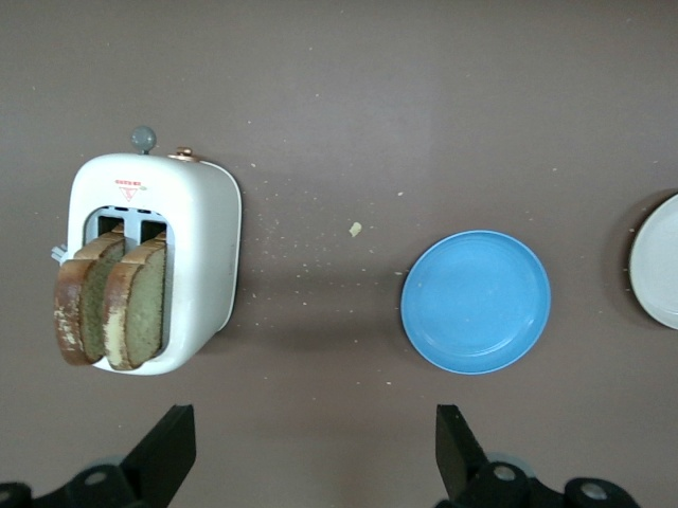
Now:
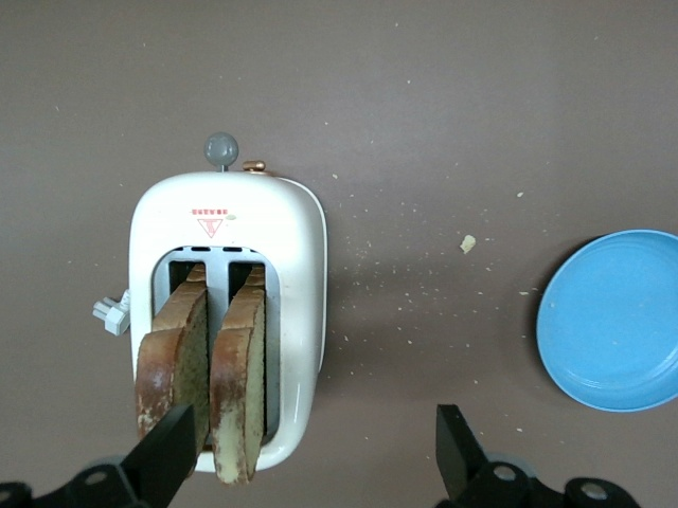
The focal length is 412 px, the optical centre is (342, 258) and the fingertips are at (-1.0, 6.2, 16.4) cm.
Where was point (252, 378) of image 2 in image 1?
[144, 301]
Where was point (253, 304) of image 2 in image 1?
[150, 250]
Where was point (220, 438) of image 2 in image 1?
[108, 331]
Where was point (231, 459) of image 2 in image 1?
[115, 347]
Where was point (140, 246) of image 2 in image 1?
[77, 203]
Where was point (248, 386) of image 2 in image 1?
[134, 301]
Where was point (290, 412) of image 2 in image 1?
[178, 332]
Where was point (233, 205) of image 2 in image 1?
[145, 180]
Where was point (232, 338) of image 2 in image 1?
[124, 267]
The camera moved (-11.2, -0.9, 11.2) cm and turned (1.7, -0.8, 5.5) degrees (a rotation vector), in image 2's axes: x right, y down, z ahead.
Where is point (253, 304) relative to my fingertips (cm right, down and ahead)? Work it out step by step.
Match in image 1: (150, 250)
Lens distortion: small
Corrected for the turn = (150, 250) rotated by (-1.7, 0.8, -5.5) degrees = (158, 280)
Disparity in x = 158 - 253 = -95 px
Pixels from centre = 158 - 342 = -184 px
Depth = (focal length × move right - pixels from centre × move ahead) / disparity = (412 × (-11.2) - (-184) × 11.2) / (-95) = (-4614.4 - (-2060.8)) / (-95) = -2553.6 / (-95) = 26.9 cm
Right of the camera = (x - centre x) × depth / focal length = (253 - 342) × 26.9 / 412 = -5.8 cm
Down from the camera = (y - centre y) × depth / focal length = (304 - 258) × 26.9 / 412 = 3.0 cm
Offset = (right, down, depth) - fingertips = (-5.8, 3.0, 26.9) - (-1.0, 6.2, 16.4) = (-4.8, -3.2, 10.5) cm
If I closed now, would that point be between the fingertips? no
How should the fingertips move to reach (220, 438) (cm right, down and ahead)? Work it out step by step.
Match in image 1: (108, 331)
Lens distortion: small
Corrected for the turn = (108, 331) rotated by (-1.7, 0.8, -5.5) degrees = (123, 365)
Disparity in x = 123 - 220 = -97 px
Pixels from centre = 123 - 342 = -219 px
Depth = (focal length × move right - pixels from centre × move ahead) / disparity = (412 × (-11.2) - (-219) × 11.2) / (-97) = (-4614.4 - (-2452.8)) / (-97) = -2161.6 / (-97) = 22.3 cm
Right of the camera = (x - centre x) × depth / focal length = (220 - 342) × 22.3 / 412 = -6.6 cm
Down from the camera = (y - centre y) × depth / focal length = (438 - 258) × 22.3 / 412 = 9.7 cm
Offset = (right, down, depth) - fingertips = (-6.6, 9.7, 22.3) - (-1.0, 6.2, 16.4) = (-5.6, 3.5, 5.9) cm
If I closed now, would that point be between the fingertips? no
